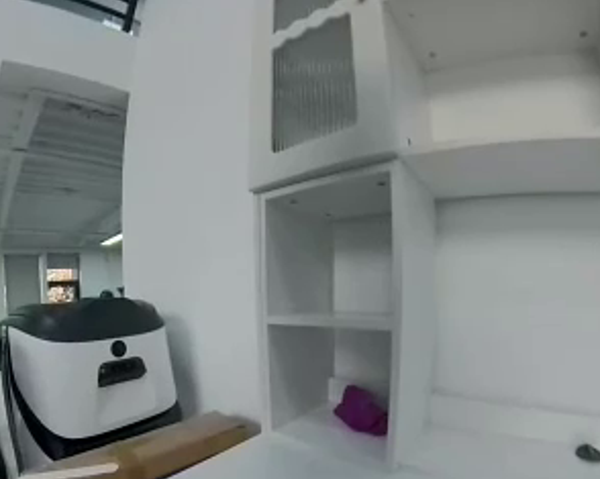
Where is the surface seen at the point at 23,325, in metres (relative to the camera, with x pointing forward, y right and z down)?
(0.736, -0.841, 0.199)

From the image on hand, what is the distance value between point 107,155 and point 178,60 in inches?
79.37

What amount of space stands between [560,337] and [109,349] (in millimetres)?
1145

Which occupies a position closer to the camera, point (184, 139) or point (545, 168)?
point (545, 168)

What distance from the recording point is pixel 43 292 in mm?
4436

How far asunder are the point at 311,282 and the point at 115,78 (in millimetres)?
1956

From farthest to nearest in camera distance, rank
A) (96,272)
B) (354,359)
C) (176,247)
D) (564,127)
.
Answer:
1. (96,272)
2. (176,247)
3. (354,359)
4. (564,127)

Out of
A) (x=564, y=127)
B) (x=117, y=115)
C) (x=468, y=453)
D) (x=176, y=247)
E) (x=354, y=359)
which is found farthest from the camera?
(x=117, y=115)

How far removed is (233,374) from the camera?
3.183ft

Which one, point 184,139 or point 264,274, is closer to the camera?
point 264,274

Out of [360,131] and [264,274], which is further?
[264,274]

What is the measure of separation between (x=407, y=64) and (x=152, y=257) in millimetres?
1291

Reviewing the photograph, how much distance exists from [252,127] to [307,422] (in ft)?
2.09

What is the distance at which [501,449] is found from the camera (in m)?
0.41

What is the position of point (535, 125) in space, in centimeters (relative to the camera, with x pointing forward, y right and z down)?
(55.1, 46.1, -25.7)

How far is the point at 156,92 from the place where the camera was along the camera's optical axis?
1.58 metres

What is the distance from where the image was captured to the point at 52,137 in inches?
95.75

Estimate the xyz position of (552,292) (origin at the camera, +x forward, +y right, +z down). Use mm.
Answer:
(488, 475, 70)

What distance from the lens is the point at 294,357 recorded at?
0.63m

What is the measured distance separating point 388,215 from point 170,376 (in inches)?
35.85

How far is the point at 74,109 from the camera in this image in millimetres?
2183

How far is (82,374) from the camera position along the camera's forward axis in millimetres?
724

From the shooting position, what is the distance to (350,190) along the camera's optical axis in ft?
1.86
